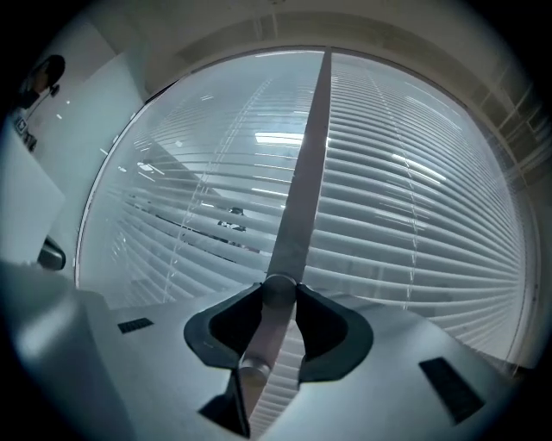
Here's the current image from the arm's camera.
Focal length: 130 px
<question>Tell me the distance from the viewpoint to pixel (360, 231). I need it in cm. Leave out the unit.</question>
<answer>12.8</answer>
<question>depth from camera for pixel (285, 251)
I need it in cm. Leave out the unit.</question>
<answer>11.8</answer>
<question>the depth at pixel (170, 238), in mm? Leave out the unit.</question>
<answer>177</answer>
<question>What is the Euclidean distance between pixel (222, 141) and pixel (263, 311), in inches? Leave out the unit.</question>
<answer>10.9</answer>
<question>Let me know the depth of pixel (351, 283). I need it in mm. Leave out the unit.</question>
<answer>115</answer>
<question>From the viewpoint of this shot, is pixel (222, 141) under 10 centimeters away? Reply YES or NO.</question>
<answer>NO</answer>
